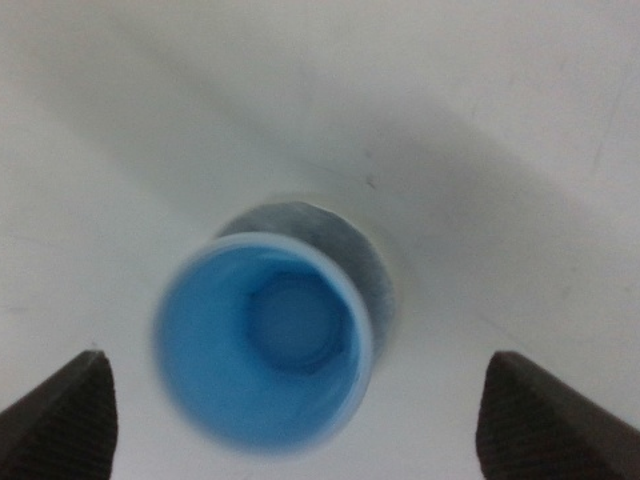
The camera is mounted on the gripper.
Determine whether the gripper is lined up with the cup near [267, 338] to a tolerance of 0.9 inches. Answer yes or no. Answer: no
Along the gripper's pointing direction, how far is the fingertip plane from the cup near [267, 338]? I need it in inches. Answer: 4.8 inches
